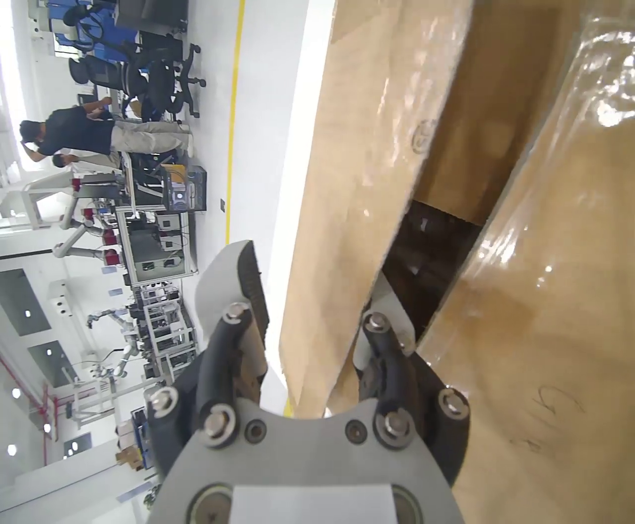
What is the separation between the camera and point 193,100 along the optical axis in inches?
94.69

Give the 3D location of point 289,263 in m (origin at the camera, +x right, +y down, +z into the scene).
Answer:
(-0.042, 0.001, 0.509)

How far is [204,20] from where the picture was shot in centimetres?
190.1

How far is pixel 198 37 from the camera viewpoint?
6.763 feet

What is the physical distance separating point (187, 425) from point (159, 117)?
12.333 feet

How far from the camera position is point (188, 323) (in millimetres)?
4706

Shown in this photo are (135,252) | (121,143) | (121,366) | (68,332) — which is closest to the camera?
(121,143)

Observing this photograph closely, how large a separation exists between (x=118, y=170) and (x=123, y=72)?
1012 mm

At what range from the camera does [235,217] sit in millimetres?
2150

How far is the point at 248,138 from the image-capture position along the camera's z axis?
5.663ft

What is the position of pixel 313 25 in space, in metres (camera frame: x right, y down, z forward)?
(0.006, -0.361, 0.338)

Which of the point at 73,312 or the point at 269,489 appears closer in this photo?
the point at 269,489

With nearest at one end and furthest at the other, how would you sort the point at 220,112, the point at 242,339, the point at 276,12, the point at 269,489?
the point at 269,489, the point at 242,339, the point at 276,12, the point at 220,112

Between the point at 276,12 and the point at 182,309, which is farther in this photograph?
the point at 182,309

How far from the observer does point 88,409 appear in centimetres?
400.2

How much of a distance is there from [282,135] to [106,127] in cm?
208.8

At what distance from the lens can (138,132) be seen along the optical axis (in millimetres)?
2372

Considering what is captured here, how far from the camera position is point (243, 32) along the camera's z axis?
151.4 cm

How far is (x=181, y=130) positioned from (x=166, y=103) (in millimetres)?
447

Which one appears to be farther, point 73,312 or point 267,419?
point 73,312

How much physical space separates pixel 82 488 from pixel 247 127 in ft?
22.943

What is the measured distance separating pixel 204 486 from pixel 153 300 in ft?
18.562

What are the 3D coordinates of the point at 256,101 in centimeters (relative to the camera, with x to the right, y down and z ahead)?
(-35.7, -108.5, 155.8)
